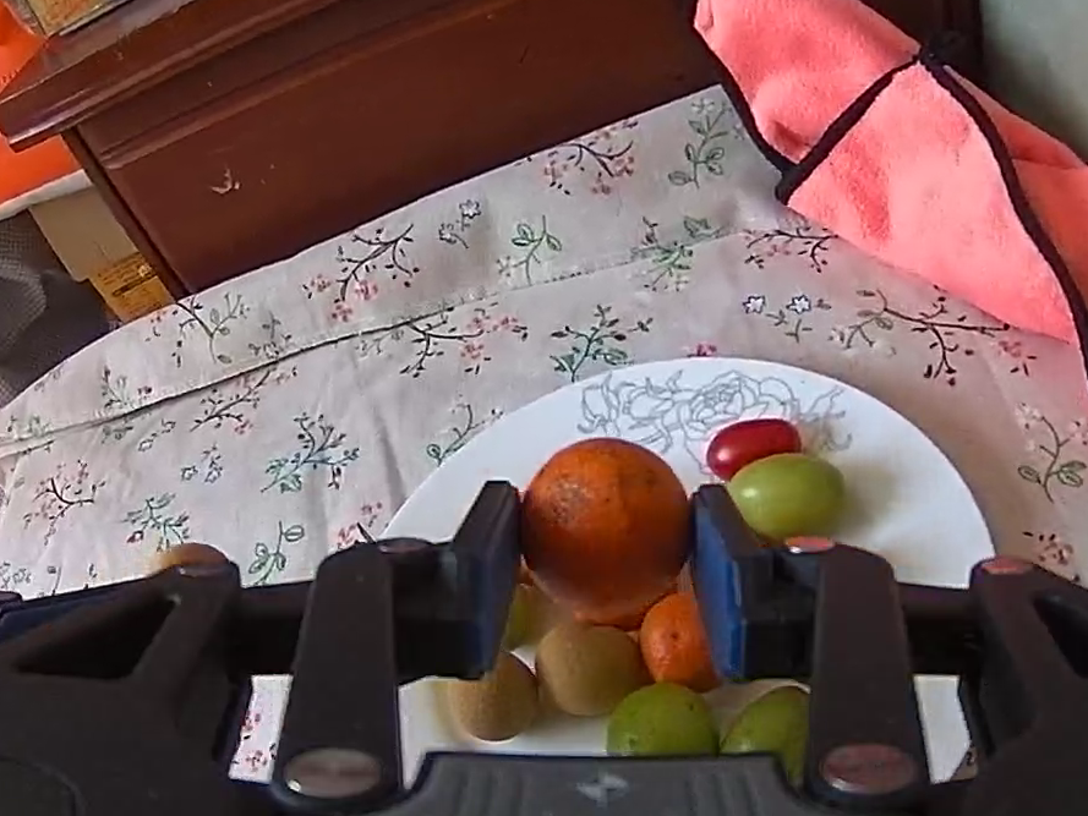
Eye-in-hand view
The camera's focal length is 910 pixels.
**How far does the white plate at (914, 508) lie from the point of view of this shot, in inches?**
About 10.7 in

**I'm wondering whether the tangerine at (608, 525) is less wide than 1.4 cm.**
Nope

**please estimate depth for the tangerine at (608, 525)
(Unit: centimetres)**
About 13.1 cm

